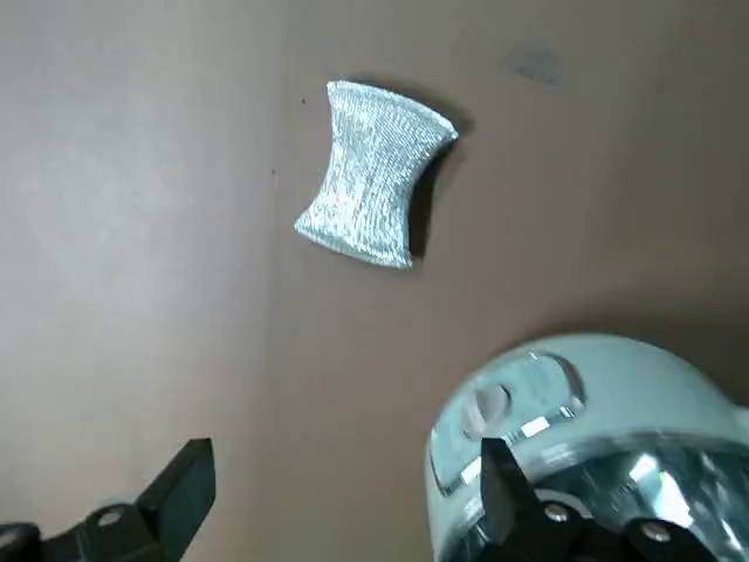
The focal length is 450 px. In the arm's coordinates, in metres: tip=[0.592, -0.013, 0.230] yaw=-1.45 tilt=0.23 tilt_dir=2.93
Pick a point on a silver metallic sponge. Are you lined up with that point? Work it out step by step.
Silver metallic sponge: pixel (375, 177)
Where the gripper would land: (386, 267)
Error right in the picture ≈ -0.008 m
Error up in the picture ≈ 0.068 m
Picture right, in the arm's axes = (cos(yaw), sin(yaw)) = (cos(-1.45), sin(-1.45)) = (0.121, -0.993)
Picture up, in the arm's axes = (-sin(yaw), cos(yaw)) = (0.993, 0.121)
Move = error right × picture right + error up × picture up = -0.008 × (0.121, -0.993) + 0.068 × (0.993, 0.121) = (0.067, 0.016) m
Target = tip + move = (0.592, -0.013) + (0.067, 0.016) = (0.659, 0.003) m
Distance to move = √(0.067² + 0.016²) = 0.069 m
Lined up (within 0.02 m)? 0.069 ≥ 0.02, so no
